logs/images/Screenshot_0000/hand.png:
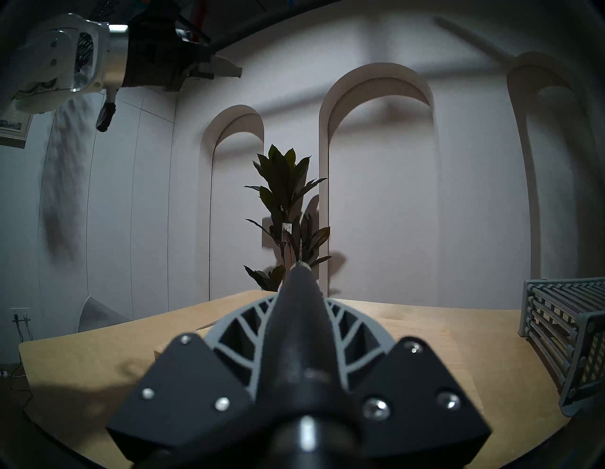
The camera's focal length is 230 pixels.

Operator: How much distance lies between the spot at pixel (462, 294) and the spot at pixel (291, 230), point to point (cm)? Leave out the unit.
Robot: 112
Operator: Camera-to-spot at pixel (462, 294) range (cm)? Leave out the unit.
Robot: 123
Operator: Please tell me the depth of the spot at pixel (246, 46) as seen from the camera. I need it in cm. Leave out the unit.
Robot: 209
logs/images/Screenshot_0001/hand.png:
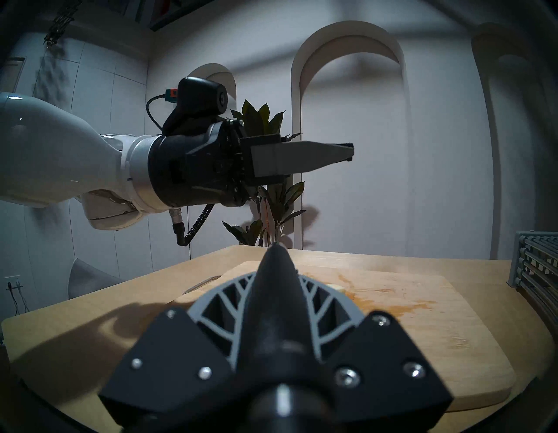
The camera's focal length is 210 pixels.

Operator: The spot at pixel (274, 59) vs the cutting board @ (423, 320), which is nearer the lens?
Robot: cutting board @ (423, 320)
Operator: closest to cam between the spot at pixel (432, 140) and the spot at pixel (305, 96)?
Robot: spot at pixel (432, 140)
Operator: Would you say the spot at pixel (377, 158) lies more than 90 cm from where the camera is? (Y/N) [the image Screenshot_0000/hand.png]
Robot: Y
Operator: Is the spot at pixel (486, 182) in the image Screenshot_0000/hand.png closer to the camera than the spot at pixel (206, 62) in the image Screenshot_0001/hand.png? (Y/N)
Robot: Y
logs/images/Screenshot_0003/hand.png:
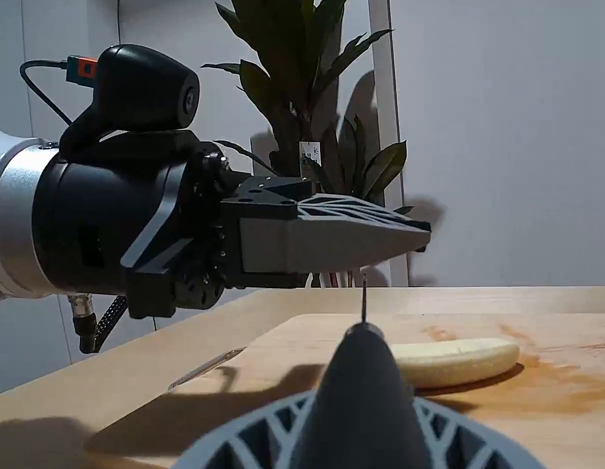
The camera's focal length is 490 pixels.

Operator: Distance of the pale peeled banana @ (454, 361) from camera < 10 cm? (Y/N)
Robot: N
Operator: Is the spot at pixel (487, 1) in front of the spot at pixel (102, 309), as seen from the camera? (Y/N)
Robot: Y
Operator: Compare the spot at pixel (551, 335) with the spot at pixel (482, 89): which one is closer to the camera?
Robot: spot at pixel (551, 335)
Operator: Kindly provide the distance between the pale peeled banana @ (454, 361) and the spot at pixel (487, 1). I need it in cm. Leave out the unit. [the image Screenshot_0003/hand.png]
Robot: 162
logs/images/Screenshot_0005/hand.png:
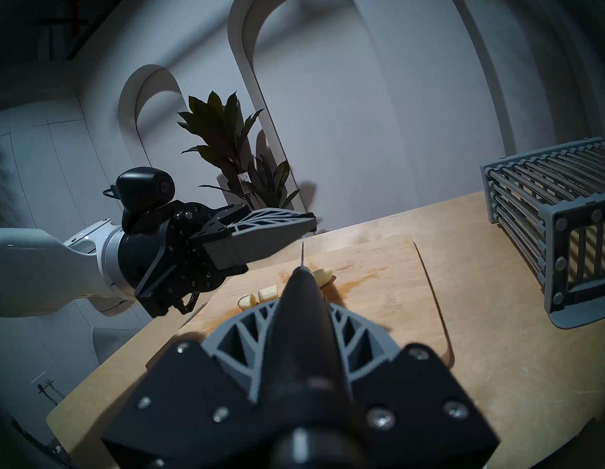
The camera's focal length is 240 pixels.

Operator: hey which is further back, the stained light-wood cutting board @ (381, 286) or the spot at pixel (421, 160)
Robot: spot at pixel (421, 160)
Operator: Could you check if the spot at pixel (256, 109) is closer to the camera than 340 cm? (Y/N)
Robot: Y
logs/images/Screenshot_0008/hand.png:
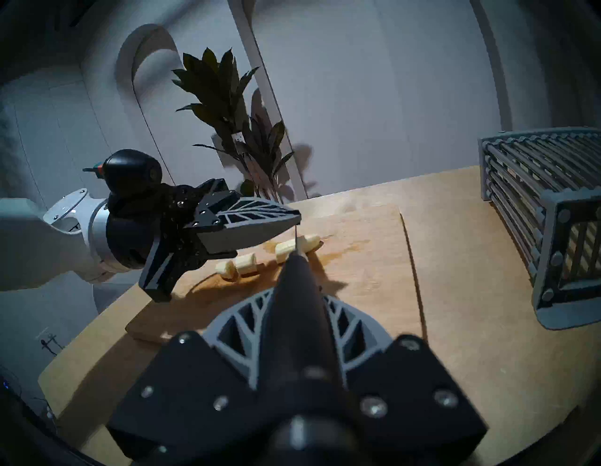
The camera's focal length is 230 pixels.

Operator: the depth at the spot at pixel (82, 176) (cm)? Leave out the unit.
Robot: 172
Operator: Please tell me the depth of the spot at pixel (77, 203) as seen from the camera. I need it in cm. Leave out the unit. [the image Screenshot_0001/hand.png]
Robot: 160
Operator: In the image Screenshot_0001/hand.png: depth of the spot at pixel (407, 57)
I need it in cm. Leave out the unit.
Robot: 117
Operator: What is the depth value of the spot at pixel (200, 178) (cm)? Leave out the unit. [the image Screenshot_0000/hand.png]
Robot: 227
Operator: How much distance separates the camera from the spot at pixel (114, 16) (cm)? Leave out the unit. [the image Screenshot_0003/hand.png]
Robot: 227
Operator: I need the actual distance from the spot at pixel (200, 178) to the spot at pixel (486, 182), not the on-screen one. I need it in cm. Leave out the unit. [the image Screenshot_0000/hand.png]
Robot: 236
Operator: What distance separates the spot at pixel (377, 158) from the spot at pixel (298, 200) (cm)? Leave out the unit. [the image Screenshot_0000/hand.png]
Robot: 66
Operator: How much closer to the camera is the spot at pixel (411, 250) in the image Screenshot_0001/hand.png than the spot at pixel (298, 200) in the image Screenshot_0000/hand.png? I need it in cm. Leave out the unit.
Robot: 37
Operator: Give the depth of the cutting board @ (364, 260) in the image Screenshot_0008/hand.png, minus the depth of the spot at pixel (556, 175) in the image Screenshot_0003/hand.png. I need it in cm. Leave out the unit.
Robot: -124
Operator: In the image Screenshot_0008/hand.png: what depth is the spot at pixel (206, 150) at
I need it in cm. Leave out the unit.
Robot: 189
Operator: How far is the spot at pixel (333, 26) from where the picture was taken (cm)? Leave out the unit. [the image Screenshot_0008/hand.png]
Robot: 120
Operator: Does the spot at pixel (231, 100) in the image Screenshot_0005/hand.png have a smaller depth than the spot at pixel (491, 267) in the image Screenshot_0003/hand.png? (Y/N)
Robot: Y
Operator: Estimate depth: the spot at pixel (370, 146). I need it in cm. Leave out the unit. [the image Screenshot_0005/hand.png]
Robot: 152
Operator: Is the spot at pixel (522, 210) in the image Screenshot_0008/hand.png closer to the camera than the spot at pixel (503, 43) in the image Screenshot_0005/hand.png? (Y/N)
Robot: Y
